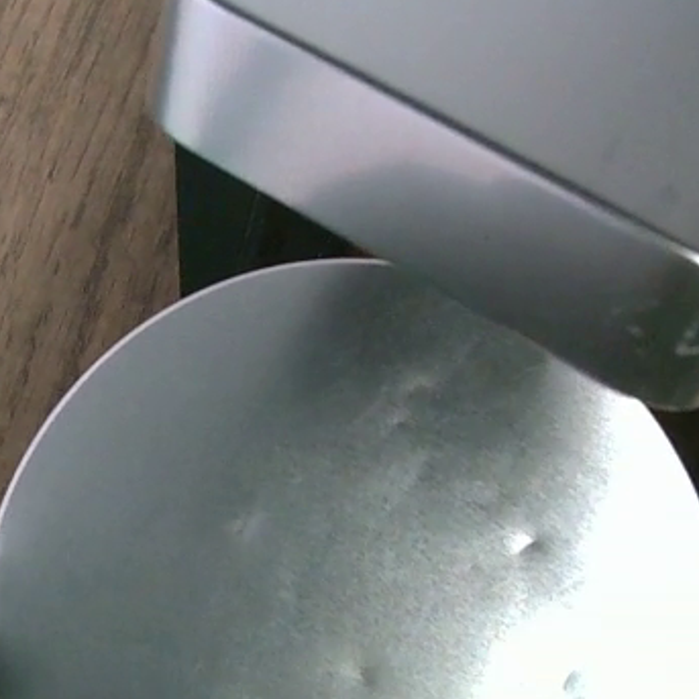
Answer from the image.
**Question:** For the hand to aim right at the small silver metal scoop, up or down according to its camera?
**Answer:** up

